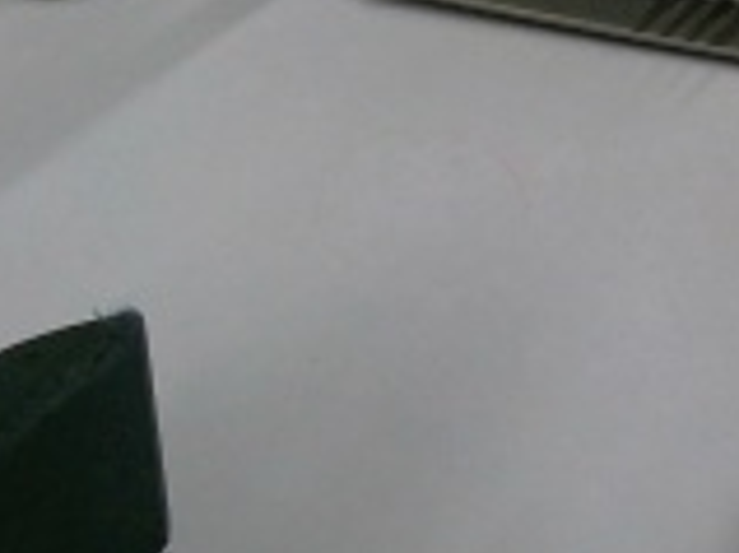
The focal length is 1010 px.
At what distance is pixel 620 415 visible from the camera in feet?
0.53

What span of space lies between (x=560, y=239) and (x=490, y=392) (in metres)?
0.04

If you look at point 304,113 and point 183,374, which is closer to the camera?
point 183,374

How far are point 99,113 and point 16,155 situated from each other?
17mm

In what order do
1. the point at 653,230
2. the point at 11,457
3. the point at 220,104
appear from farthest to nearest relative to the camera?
the point at 220,104 → the point at 653,230 → the point at 11,457

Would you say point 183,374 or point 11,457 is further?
point 183,374

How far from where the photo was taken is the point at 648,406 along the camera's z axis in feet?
0.53

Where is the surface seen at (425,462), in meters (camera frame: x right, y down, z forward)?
(0.009, 0.029, 0.157)

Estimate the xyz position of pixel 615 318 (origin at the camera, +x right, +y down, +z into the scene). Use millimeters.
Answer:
(44, 7, 174)

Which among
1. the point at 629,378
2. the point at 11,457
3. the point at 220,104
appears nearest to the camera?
the point at 11,457

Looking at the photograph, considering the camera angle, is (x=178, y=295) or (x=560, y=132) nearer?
(x=178, y=295)

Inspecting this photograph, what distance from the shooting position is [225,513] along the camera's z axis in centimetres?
15.3

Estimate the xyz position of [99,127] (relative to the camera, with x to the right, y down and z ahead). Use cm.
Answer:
(-4.9, -2.8, 20.3)

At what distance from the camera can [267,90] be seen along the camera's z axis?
0.21m

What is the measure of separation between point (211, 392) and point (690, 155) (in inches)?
4.11

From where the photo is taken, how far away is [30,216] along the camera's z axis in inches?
7.45

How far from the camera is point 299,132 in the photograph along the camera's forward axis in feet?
0.66

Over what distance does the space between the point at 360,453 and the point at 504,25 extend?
10.9 centimetres

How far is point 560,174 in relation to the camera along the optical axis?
0.20m

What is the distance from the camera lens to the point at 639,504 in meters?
0.15

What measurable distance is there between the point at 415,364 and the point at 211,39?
9.1 centimetres

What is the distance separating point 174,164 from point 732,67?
4.72 inches

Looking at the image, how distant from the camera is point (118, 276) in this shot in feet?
0.59
